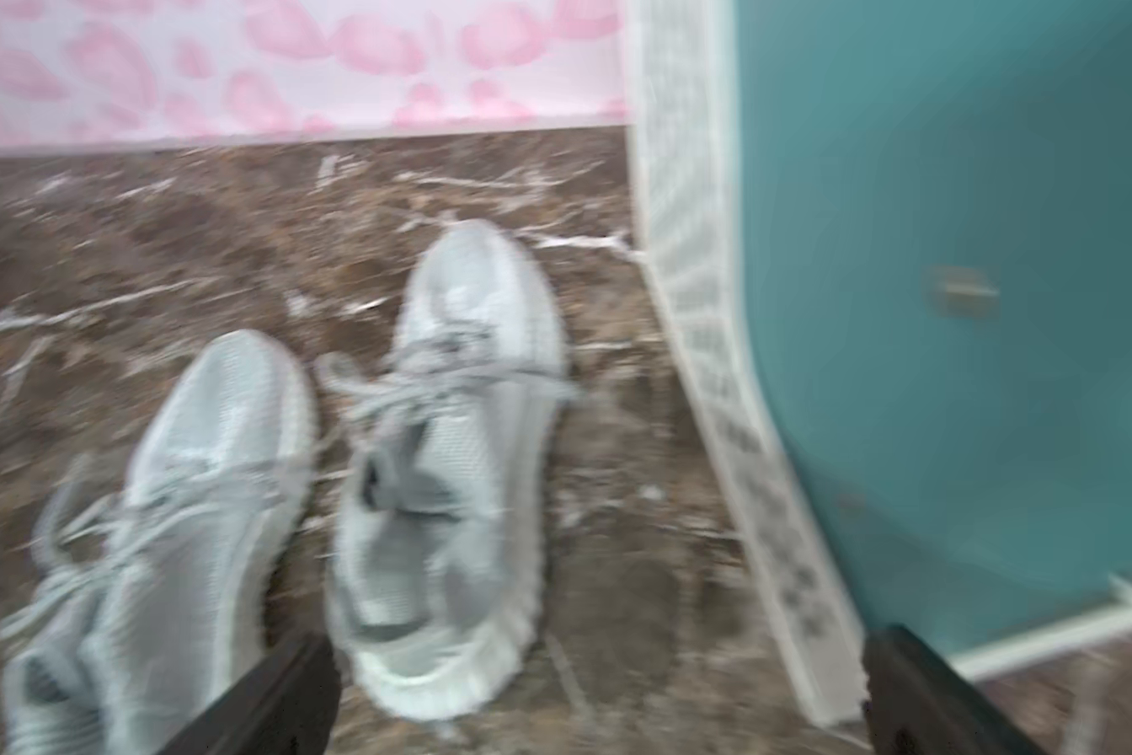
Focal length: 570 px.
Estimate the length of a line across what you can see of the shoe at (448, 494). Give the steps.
True size ≈ 24.2 cm
Edge pixels: (439, 240), (457, 714)
Size in the image = √((457 − 439)² + (714 − 240)²) = 474 px
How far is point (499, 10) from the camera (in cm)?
44.8
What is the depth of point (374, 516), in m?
0.221
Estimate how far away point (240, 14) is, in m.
0.468
